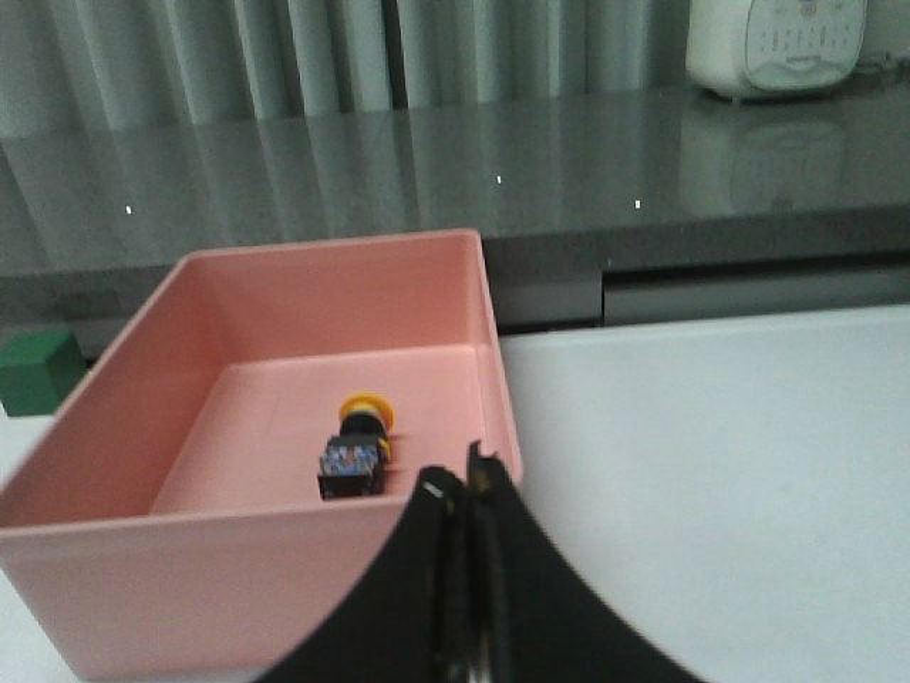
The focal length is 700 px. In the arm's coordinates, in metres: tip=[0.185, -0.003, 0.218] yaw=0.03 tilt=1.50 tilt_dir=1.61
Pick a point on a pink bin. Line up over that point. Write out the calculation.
Pink bin: pixel (172, 541)
Spot straight below the gripper: below the picture
Gap right in the picture ≈ -0.139 m
Gap up in the picture ≈ 0.142 m
Picture right, in the arm's axes = (cos(yaw), sin(yaw)) = (cos(0.03), sin(0.03)) = (1.000, 0.030)
Picture up, in the arm's axes = (-sin(yaw), cos(yaw)) = (-0.030, 1.000)
Move = gap right × picture right + gap up × picture up = -0.139 × (1.000, 0.030) + 0.142 × (-0.030, 1.000) = (-0.143, 0.138) m
Target = tip + move = (0.185, -0.003) + (-0.143, 0.138) = (0.042, 0.135) m
Length of the move = √((-0.143)² + 0.138²) = 0.199 m
Lined up before moving (within 0.02 m)? 0.199 ≥ 0.02, so no
